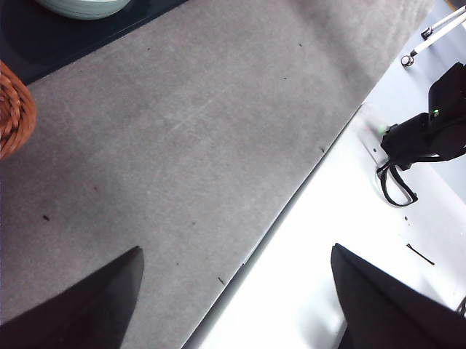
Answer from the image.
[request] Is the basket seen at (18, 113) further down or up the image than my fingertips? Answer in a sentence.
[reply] In the image, the basket seen at (18, 113) appears further up.
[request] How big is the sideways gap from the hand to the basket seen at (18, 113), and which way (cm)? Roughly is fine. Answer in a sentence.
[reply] I need to move sideways to line up with the basket seen at (18, 113), and the move is 14 cm to the left.
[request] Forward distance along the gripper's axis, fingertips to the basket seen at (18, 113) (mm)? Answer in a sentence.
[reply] Along the tool axis, the basket seen at (18, 113) sits beyond the tool tip by 111 mm.
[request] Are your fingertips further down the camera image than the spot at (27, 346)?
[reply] No.
